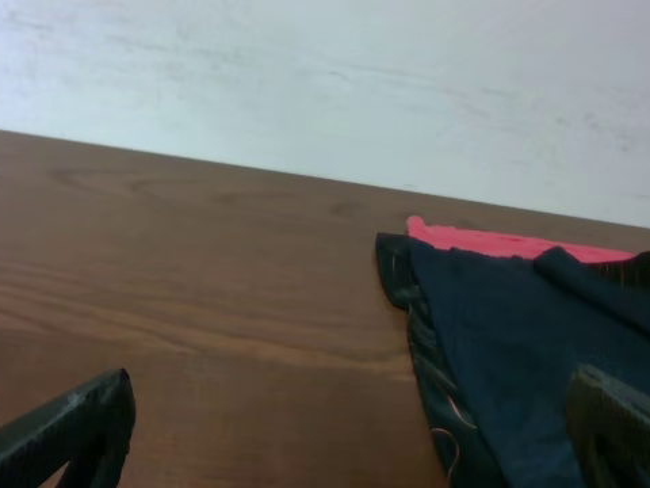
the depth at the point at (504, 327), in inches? 13.9 inches
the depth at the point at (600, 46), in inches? 19.8 inches
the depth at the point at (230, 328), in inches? 13.5 inches
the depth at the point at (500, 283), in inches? 16.1 inches
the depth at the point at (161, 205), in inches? 19.4 inches
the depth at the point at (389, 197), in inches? 23.2 inches
